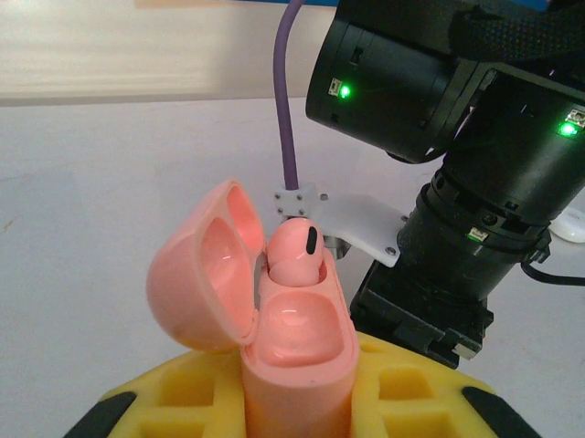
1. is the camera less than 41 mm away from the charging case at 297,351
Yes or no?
no
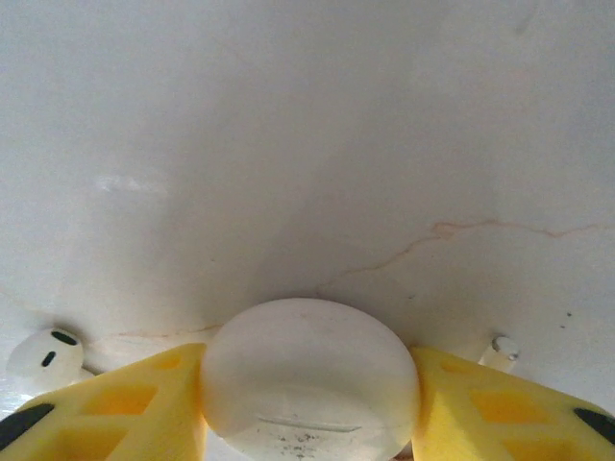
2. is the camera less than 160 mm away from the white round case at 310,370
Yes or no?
yes
